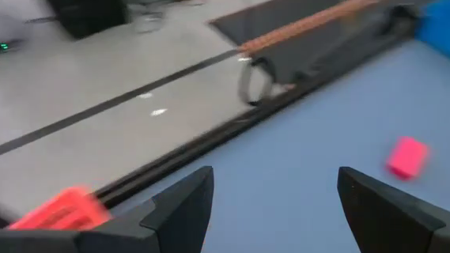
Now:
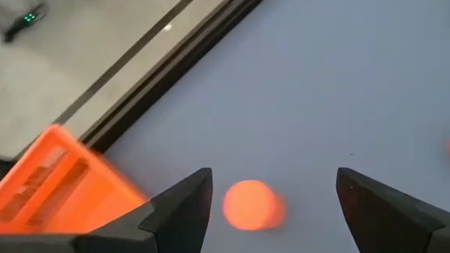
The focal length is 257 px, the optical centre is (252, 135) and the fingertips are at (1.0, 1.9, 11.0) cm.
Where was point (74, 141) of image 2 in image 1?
[85, 199]
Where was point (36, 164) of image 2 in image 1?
[51, 212]
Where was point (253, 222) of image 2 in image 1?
out of view
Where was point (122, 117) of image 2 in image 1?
[129, 188]
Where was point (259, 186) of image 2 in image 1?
out of view
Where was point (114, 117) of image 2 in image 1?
[120, 188]
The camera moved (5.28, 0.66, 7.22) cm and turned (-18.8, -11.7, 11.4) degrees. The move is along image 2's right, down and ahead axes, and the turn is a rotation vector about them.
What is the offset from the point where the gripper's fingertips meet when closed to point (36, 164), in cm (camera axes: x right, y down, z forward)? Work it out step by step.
Same point in image 1: (51, 212)
Lens distortion: small
With the camera's turn undone = (51, 212) rotated by (18.8, 11.7, -11.4) degrees = (141, 149)
Disparity in x = 141 - 36 = 105 px
Pixels from centre = 141 - 252 = -111 px
Depth = (focal length * move right - pixels from centre * move ahead) / disparity = (257 * 5.28 - (-111) * 7.22) / 105 = (1356.96 - (-801.42)) / 105 = 2158.38 / 105 = 20.6 cm
Right of the camera: about -17.5 cm
Down from the camera: about 2.4 cm
Offset = (right, down, depth) - fingertips = (-17.5, 2.4, 20.6) - (1.0, 1.9, 11.0) = (-18.5, 0.5, 9.6) cm
Would closing now pinch that exact spot? no
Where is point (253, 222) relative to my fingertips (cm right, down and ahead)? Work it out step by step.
Same point in image 1: out of view, so can't triangulate
Depth: about 14.9 cm
Right of the camera = (x - centre x) * depth / focal length = (253 - 252) * 14.9 / 257 = 0.1 cm
Down from the camera = (y - centre y) * depth / focal length = (222 - 135) * 14.9 / 257 = 5.0 cm
Offset = (right, down, depth) - fingertips = (0.1, 5.0, 14.9) - (1.0, 1.9, 11.0) = (-0.9, 3.1, 3.9) cm
Would closing now pinch that exact spot? no
